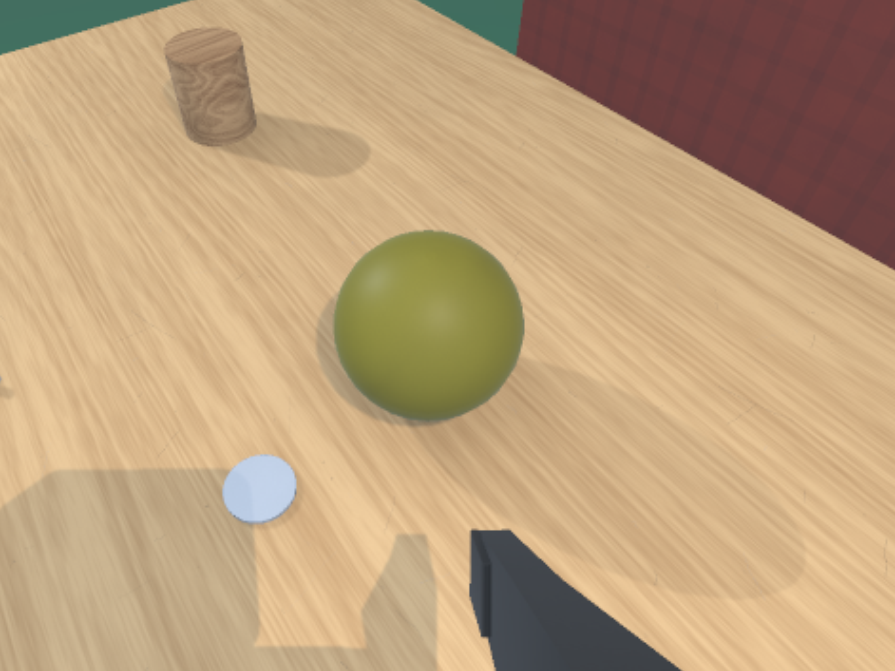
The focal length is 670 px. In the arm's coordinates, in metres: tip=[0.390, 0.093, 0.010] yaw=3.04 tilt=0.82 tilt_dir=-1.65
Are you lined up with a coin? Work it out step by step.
Coin: pixel (259, 489)
Going straight down, the gripper lands at: (268, 652)
Error right in the picture ≈ -0.008 m
Error up in the picture ≈ 0.051 m
Picture right, in the arm's axes = (cos(yaw), sin(yaw)) = (cos(3.04), sin(3.04)) = (-0.995, 0.101)
Picture up, in the arm's axes = (-sin(yaw), cos(yaw)) = (-0.101, -0.995)
Move = error right × picture right + error up × picture up = -0.008 × (-0.995, 0.101) + 0.051 × (-0.101, -0.995) = (0.003, -0.052) m
Goal = tip + move = (0.390, 0.093) + (0.003, -0.052) = (0.393, 0.041) m
Length of the move = √(0.003² + (-0.052)²) = 0.052 m
Lined up (within 0.02 m)? 0.052 ≥ 0.02, so no
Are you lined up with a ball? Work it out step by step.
Ball: pixel (428, 325)
Going straight down, the gripper lands at: (268, 652)
Error right in the picture ≈ 0.050 m
Error up in the picture ≈ 0.074 m
Picture right, in the arm's axes = (cos(yaw), sin(yaw)) = (cos(3.04), sin(3.04)) = (-0.995, 0.101)
Picture up, in the arm's axes = (-sin(yaw), cos(yaw)) = (-0.101, -0.995)
Move = error right × picture right + error up × picture up = 0.050 × (-0.995, 0.101) + 0.074 × (-0.101, -0.995) = (-0.057, -0.069) m
Goal = tip + move = (0.390, 0.093) + (-0.057, -0.069) = (0.333, 0.024) m
Length of the move = √((-0.057)² + (-0.069)²) = 0.089 m
Lined up (within 0.02 m)? 0.089 ≥ 0.02, so no
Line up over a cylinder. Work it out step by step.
Cylinder: pixel (211, 86)
Going straight down, the gripper lands at: (268, 652)
Error right in the picture ≈ -0.051 m
Error up in the picture ≈ 0.263 m
Picture right, in the arm's axes = (cos(yaw), sin(yaw)) = (cos(3.04), sin(3.04)) = (-0.995, 0.101)
Picture up, in the arm's axes = (-sin(yaw), cos(yaw)) = (-0.101, -0.995)
Move = error right × picture right + error up × picture up = -0.051 × (-0.995, 0.101) + 0.263 × (-0.101, -0.995) = (0.024, -0.267) m
Goal = tip + move = (0.390, 0.093) + (0.024, -0.267) = (0.414, -0.174) m
Length of the move = √(0.024² + (-0.267)²) = 0.268 m
Lined up already (within 0.02 m)? 0.268 ≥ 0.02, so no
